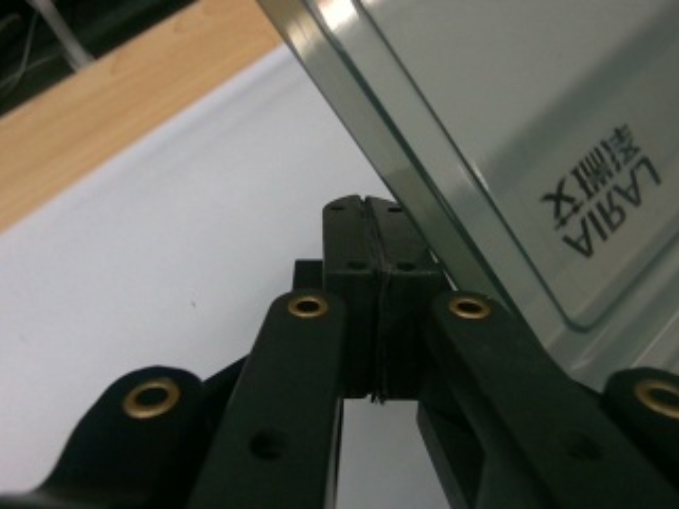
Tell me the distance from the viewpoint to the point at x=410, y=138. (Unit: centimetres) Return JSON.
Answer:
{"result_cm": 9}
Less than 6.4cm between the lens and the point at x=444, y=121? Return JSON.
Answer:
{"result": false}
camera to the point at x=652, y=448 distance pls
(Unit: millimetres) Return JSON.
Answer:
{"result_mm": 53}
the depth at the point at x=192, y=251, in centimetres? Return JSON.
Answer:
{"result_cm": 15}
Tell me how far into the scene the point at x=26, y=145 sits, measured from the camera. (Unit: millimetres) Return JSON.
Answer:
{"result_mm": 217}
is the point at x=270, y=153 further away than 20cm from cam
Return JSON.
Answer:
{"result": false}
